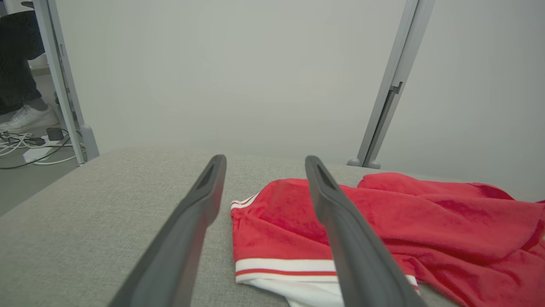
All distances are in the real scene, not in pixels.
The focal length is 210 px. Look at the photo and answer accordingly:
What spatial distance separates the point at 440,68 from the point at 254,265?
0.701 m

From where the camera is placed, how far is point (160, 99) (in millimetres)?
691

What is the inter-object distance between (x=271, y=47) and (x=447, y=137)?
0.620m

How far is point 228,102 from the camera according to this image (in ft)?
2.202

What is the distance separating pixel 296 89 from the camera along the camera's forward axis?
63.2 centimetres

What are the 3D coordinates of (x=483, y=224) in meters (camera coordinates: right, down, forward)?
(0.225, 0.082, 0.210)

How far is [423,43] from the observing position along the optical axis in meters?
0.546

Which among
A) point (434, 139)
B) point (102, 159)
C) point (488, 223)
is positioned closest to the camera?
point (488, 223)

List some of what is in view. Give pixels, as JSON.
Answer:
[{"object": "white shoe", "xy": [25, 119]}]

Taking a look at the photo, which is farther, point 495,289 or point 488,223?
point 488,223

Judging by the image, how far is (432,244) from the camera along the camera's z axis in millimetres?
195

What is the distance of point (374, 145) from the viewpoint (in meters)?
0.695

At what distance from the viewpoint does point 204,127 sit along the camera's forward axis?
0.717 meters

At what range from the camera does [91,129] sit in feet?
2.548

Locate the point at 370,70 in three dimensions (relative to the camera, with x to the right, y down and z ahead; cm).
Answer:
(28.2, -22.1, 59.1)

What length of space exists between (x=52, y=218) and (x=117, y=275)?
0.443ft

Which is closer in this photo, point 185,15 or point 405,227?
point 405,227

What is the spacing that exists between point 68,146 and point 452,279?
1.402 metres
